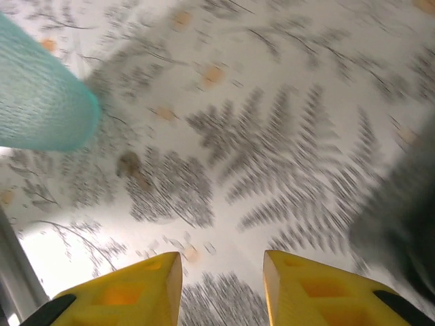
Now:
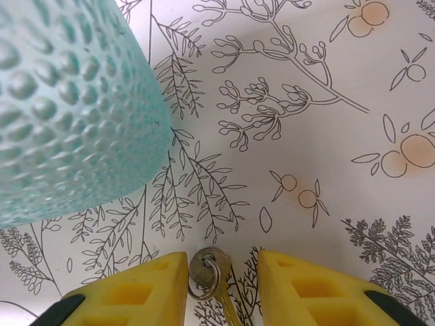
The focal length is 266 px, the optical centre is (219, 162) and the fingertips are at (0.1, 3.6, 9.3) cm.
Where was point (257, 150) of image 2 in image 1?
[141, 101]
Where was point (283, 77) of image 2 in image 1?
[147, 62]
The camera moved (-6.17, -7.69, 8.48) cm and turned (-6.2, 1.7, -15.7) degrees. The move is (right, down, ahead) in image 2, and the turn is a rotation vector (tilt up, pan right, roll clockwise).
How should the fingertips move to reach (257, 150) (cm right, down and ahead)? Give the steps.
In image 1: (141, 101)
Lens distortion: small
With the camera's turn undone = (141, 101) rotated by (6.2, -1.7, 15.7) degrees = (154, 48)
Parallax in x = 154 − 257 = -103 px
Pixels from centre = 154 − 219 = -65 px
Depth = (focal length × move right − pixels from centre × move ahead) / parallax = (266 × (-6.17) − (-65) × 8.48) / (-103) = (-1641.22 − (-551.2)) / (-103) = -1090.02 / (-103) = 10.6 cm
Right of the camera = (x − centre x) × depth / focal length = (257 − 219) × 10.6 / 266 = 1.5 cm
Down from the camera = (y − centre y) × depth / focal length = (150 − 162) × 10.6 / 266 = -0.5 cm
From the fingertips = (right, down, depth) − fingertips = (1.5, -0.5, 10.6) − (0.1, 3.6, 9.3) = (1.4, -4.1, 1.3) cm
Would the fingertips close on that exact spot? no
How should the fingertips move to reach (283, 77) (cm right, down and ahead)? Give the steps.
In image 1: (147, 62)
Lens distortion: small
With the camera's turn undone = (147, 62) rotated by (6.2, -1.7, 15.7) degrees = (170, 9)
Parallax in x = 170 − 283 = -113 px
Pixels from centre = 170 − 219 = -49 px
Depth = (focal length × move right − pixels from centre × move ahead) / parallax = (266 × (-6.17) − (-49) × 8.48) / (-113) = (-1641.22 − (-415.52)) / (-113) = -1225.7 / (-113) = 10.8 cm
Right of the camera = (x − centre x) × depth / focal length = (283 − 219) × 10.8 / 266 = 2.6 cm
Down from the camera = (y − centre y) × depth / focal length = (77 − 162) × 10.8 / 266 = -3.5 cm
From the fingertips = (right, down, depth) − fingertips = (2.6, -3.5, 10.8) − (0.1, 3.6, 9.3) = (2.5, -7.1, 1.5) cm
Would the fingertips close on that exact spot? no
